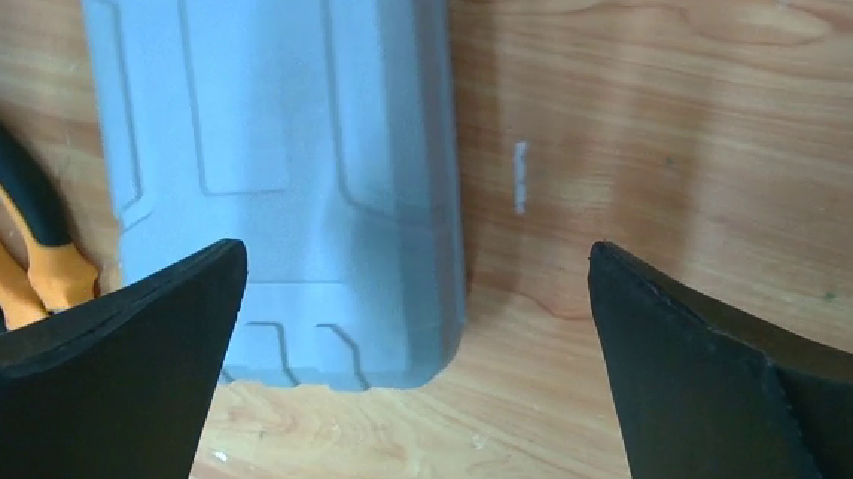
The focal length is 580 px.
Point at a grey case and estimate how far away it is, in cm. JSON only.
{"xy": [267, 5], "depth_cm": 17.3}
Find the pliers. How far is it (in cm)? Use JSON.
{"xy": [8, 296], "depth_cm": 25.6}
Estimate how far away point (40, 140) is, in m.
0.27
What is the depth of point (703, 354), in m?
0.09
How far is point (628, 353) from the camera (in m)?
0.12
